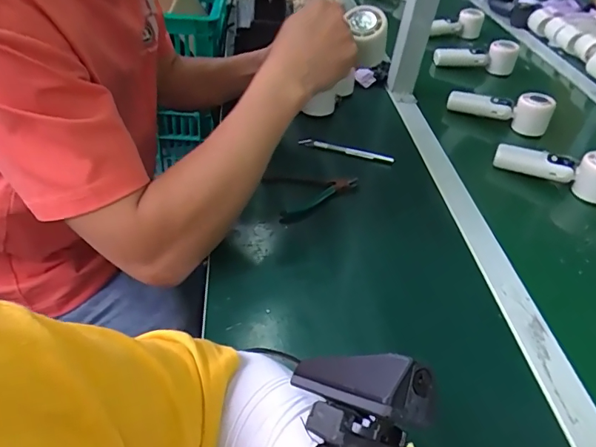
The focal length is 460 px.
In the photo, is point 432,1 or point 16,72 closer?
point 16,72

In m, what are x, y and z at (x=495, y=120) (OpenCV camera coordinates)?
(0.343, -0.179, 0.791)

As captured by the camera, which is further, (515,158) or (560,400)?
(515,158)

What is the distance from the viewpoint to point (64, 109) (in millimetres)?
386

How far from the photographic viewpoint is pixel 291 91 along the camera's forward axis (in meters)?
0.450

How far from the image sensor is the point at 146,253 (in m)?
0.432

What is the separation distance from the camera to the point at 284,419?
243 millimetres

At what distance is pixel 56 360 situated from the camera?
0.626 ft

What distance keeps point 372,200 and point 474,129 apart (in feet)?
0.984

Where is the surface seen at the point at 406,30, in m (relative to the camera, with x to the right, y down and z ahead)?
(0.176, -0.314, 0.742)

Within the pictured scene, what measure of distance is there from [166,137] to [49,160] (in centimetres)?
66.4

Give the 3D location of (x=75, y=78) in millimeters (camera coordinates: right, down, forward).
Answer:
(-193, -127, 397)

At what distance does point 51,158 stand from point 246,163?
168mm

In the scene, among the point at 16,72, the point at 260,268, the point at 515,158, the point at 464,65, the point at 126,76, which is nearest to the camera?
the point at 16,72

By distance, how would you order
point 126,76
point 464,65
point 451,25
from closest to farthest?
point 126,76, point 464,65, point 451,25

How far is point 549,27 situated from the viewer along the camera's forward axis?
1103 millimetres

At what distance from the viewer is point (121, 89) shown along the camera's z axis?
23.64 inches

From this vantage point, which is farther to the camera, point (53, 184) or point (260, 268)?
point (260, 268)

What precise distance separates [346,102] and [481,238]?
34.2 centimetres

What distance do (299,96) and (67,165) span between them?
22.4 cm

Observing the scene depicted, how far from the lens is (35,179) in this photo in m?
0.396

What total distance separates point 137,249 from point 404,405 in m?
0.315

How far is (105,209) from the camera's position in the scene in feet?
1.334
